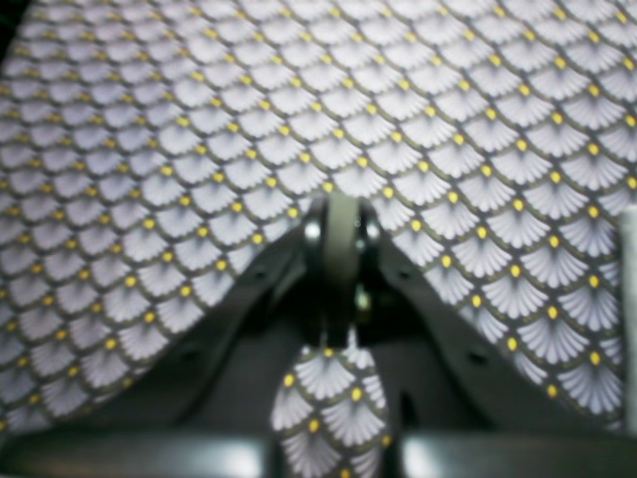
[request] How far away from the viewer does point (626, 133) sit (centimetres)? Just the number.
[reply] 20.4
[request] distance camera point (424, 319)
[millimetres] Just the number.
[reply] 70
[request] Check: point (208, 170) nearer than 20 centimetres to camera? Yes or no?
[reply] No
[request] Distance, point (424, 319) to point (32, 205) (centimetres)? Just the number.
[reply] 31.5
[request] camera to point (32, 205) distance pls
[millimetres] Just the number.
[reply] 276
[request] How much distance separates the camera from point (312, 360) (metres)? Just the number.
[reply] 0.204
